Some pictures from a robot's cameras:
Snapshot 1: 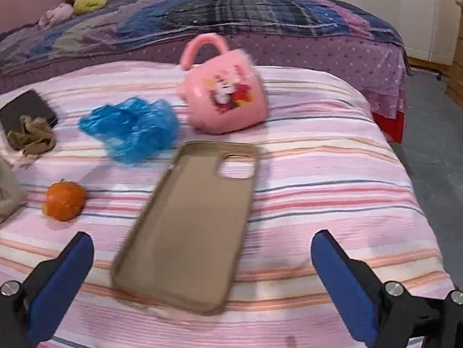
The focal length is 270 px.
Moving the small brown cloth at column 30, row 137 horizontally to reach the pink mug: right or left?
Right
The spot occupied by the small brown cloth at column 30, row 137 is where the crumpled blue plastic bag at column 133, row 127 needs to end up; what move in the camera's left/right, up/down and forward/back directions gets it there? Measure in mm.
141 mm to the left; 4 mm down; 41 mm forward
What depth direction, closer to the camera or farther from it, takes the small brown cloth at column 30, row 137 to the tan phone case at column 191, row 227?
Closer
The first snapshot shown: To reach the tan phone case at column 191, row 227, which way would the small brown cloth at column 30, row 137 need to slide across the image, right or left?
Right
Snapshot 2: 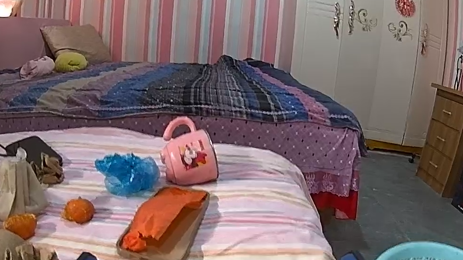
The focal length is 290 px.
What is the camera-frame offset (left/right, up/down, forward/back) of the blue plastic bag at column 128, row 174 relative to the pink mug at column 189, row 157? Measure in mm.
80 mm to the left; 24 mm down; 28 mm back
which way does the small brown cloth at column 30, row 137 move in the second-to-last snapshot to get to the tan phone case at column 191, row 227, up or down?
Down
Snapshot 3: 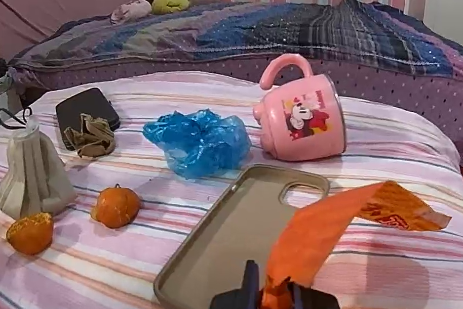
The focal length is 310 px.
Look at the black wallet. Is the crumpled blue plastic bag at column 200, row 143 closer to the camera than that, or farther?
Closer
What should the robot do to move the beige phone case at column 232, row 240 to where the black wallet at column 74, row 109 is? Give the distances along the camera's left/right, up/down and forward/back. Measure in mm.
264 mm to the left; 152 mm up; 162 mm forward
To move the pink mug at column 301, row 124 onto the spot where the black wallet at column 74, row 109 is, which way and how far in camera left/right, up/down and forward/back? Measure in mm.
316 mm to the left; 63 mm up; 116 mm forward
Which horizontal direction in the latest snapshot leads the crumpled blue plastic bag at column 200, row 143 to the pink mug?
Right
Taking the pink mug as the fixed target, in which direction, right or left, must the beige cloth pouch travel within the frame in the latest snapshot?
Right
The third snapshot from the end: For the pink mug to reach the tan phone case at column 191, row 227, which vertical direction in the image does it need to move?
Down
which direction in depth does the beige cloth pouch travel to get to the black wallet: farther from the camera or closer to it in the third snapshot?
Farther
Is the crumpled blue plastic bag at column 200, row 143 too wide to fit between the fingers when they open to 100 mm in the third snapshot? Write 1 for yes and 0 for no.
0
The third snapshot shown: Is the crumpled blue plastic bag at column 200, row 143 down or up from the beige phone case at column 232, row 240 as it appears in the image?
Up
